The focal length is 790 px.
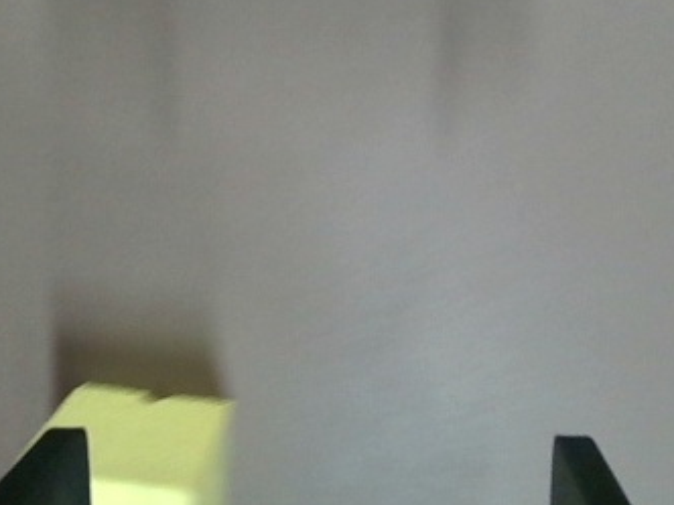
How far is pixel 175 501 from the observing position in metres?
0.255

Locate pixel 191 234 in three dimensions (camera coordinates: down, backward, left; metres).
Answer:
(-0.007, -0.294, 0.053)

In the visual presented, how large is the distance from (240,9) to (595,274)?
16.2 centimetres

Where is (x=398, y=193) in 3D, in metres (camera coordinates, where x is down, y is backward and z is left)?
(-0.022, -0.286, -0.023)

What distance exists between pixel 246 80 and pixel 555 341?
0.496 feet

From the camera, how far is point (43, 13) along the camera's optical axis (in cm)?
27.2

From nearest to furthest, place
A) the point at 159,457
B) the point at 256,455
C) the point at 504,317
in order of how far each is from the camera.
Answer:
the point at 159,457
the point at 504,317
the point at 256,455

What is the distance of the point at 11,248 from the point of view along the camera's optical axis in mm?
299

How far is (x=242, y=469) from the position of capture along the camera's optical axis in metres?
0.322

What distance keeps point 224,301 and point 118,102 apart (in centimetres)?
8.3

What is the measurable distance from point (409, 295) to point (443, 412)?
1.98 inches

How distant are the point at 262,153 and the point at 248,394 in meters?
0.095

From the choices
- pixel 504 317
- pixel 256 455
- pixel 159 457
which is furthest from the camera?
pixel 256 455

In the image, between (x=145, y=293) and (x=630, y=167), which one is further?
(x=145, y=293)

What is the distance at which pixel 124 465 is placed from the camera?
263mm

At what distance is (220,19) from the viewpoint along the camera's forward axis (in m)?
0.270

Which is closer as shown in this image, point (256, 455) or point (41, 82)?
point (41, 82)

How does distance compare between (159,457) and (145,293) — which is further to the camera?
(145,293)

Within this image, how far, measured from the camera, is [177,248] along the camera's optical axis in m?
0.296

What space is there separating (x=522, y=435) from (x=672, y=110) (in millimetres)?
137

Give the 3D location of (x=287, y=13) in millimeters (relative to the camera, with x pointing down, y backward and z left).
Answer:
(-83, -269, 17)

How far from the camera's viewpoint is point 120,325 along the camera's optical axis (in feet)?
1.005

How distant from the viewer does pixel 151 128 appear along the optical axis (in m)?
0.283
